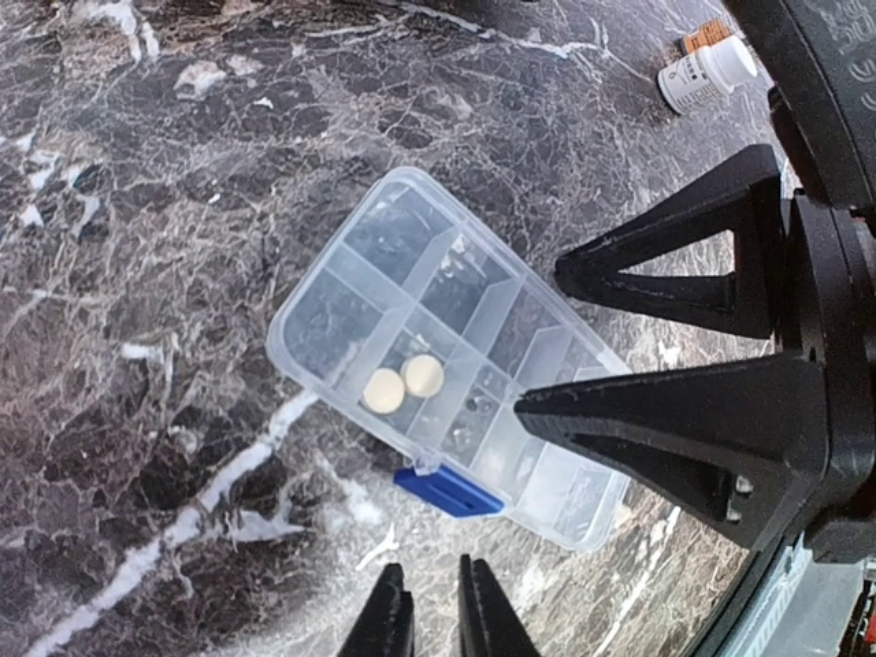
Q1. If a torch held at the camera lights two identical objects, which ends up lit more weakly, the small white bottle located at (706, 75) or the blue latch?
1) the small white bottle 2) the blue latch
A1. 1

Q2. Looking from the camera, where would a wedge on the blue latch stop it from drifting sideways into the small white bottle located at (706, 75), left or right?
1) right 2) left
A2. 1

Q3. If a portrait-mode effect kept the foreground crisp and blurred the background, which of the small white bottle located at (706, 75) or the blue latch would end up blurrier?
1) the blue latch 2) the small white bottle
A3. 2

Q4. If the camera image is displayed rotated a half-turn, which side, left or right, would the small white bottle located at (706, 75) be on relative to the blue latch?
1) right 2) left
A4. 2

Q5. If the picture were mirrored top-to-bottom, would the small white bottle located at (706, 75) then sit nearer the bottom edge than the blue latch?
1) yes 2) no
A5. 1

